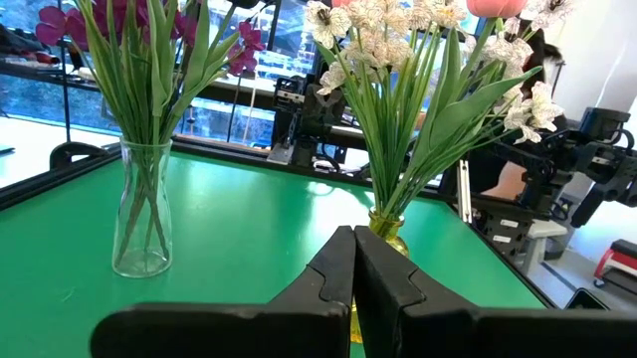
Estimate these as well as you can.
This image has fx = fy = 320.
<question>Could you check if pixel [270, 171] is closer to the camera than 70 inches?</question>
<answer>Yep</answer>
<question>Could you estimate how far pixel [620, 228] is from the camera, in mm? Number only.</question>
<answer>2757</answer>
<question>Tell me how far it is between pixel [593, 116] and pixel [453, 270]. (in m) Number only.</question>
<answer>0.532</answer>
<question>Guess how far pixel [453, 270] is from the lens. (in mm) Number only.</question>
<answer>482</answer>
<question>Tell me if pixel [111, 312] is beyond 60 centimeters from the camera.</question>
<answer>Nope</answer>
